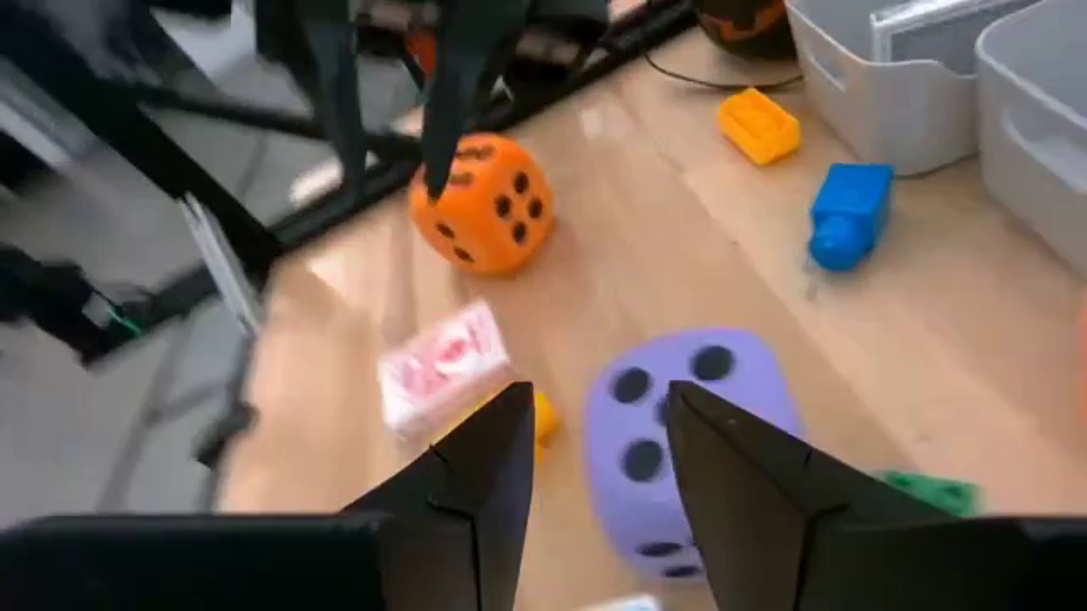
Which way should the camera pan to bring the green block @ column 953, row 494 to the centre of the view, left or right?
Right
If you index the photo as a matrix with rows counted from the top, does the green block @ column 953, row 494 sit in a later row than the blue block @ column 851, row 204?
Yes
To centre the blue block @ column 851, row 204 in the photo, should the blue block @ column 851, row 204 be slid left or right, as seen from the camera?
Left
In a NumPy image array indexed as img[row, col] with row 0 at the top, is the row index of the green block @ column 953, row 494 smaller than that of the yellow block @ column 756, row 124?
No
